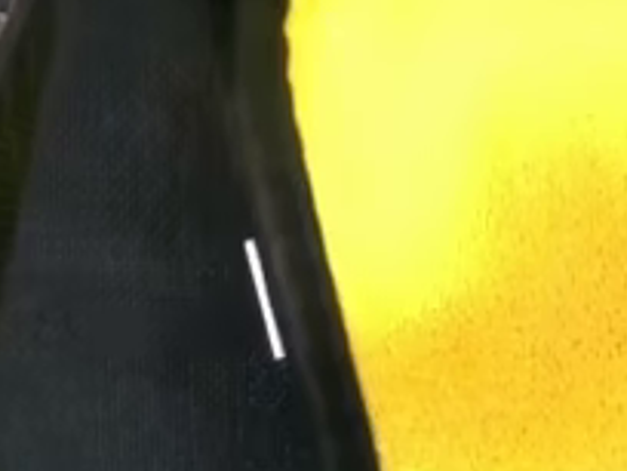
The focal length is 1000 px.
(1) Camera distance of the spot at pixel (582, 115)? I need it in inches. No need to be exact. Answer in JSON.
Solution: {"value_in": 7}
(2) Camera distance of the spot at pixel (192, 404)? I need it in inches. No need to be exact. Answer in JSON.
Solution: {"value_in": 8}
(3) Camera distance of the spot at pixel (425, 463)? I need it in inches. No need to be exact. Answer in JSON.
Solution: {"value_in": 7}
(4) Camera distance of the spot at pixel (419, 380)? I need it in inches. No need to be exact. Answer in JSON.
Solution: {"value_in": 7}
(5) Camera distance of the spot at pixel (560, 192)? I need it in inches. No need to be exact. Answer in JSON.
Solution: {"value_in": 7}
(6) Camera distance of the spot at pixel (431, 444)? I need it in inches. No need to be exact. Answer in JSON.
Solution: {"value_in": 7}
